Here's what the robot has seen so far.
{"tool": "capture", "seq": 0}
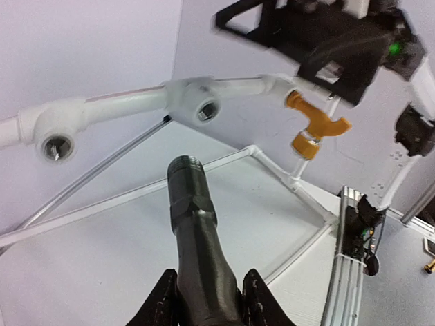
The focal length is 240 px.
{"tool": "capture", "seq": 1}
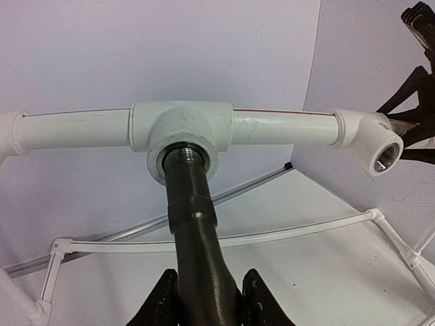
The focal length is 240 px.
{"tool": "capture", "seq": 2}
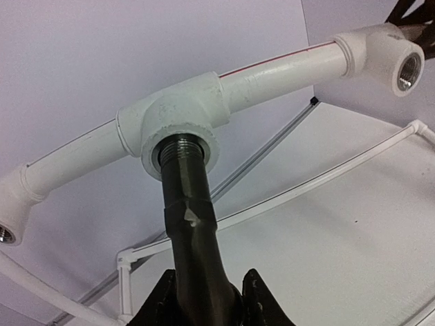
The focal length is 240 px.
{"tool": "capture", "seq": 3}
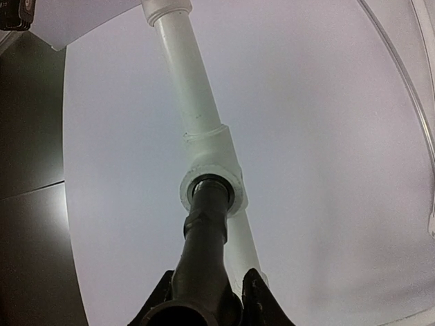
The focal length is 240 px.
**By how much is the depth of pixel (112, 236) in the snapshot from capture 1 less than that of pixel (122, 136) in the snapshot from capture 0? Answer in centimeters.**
21.6 cm.

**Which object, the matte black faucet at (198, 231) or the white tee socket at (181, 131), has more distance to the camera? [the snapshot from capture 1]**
The white tee socket.

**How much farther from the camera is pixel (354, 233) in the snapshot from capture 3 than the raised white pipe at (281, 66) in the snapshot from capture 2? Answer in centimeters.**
27.4 cm.

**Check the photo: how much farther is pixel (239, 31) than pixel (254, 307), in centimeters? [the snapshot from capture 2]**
43.4 cm.

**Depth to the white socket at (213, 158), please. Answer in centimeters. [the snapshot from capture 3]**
13.9 cm.

